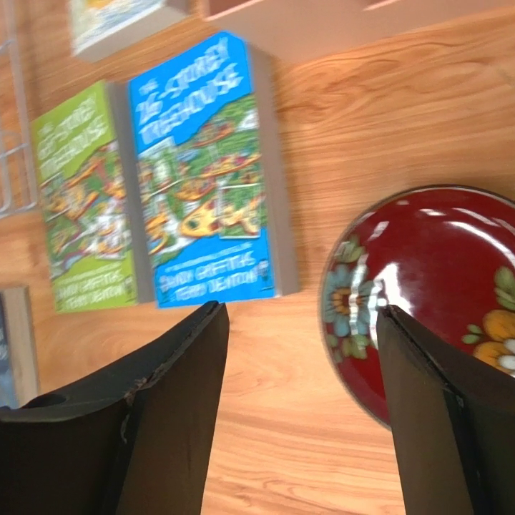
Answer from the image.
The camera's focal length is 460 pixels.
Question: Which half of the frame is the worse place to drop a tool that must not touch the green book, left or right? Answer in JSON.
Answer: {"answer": "left"}

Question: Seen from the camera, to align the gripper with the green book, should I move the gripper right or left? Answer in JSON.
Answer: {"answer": "left"}

